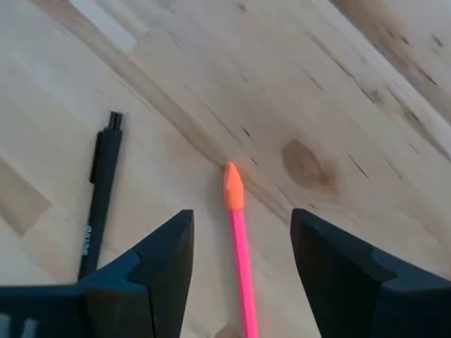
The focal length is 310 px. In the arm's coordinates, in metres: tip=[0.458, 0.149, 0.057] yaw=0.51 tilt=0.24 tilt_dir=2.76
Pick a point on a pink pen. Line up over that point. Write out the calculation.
Pink pen: pixel (233, 183)
Going straight down, the gripper lands at: (252, 185)
Offset right in the image ≈ -0.010 m
Offset up in the image ≈ 0.002 m
Image right, in the arm's axes = (cos(yaw), sin(yaw)) = (cos(0.51), sin(0.51)) = (0.873, 0.488)
Image up, in the arm's axes = (-sin(yaw), cos(yaw)) = (-0.488, 0.873)
Move = offset right × image right + offset up × image up = -0.010 × (0.873, 0.488) + 0.002 × (-0.488, 0.873) = (-0.010, -0.003) m
Target = tip + move = (0.458, 0.149) + (-0.010, -0.003) = (0.448, 0.146) m
Length of the move = √((-0.010)² + (-0.003)²) = 0.010 m
Lined up already (within 0.02 m)? 0.010 < 0.02, so yes
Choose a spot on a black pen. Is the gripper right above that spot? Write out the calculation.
Black pen: pixel (108, 136)
Going straight down, the gripper lands at: (252, 185)
Offset right in the image ≈ -0.077 m
Offset up in the image ≈ 0.026 m
Image right, in the arm's axes = (cos(yaw), sin(yaw)) = (cos(0.51), sin(0.51)) = (0.873, 0.488)
Image up, in the arm's axes = (-sin(yaw), cos(yaw)) = (-0.488, 0.873)
Move = offset right × image right + offset up × image up = -0.077 × (0.873, 0.488) + 0.026 × (-0.488, 0.873) = (-0.080, -0.015) m
Target = tip + move = (0.458, 0.149) + (-0.080, -0.015) = (0.378, 0.134) m
Length of the move = √((-0.080)² + (-0.015)²) = 0.081 m
Lined up (within 0.02 m)? 0.081 ≥ 0.02, so no
